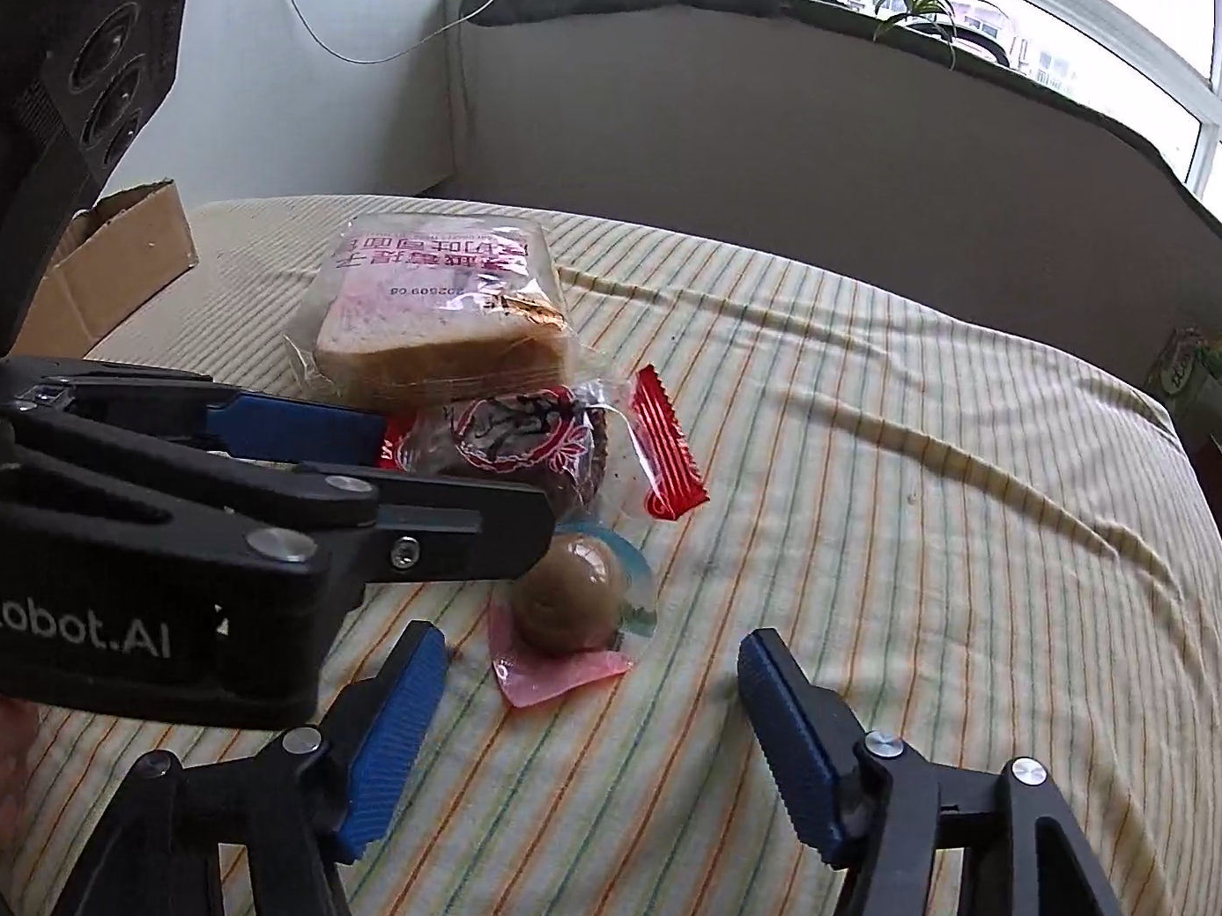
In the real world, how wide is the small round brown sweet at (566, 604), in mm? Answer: 25
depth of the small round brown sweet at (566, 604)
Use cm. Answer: 11.5
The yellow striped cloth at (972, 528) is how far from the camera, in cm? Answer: 14.6
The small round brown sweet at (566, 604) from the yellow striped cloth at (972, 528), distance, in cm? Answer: 13.6
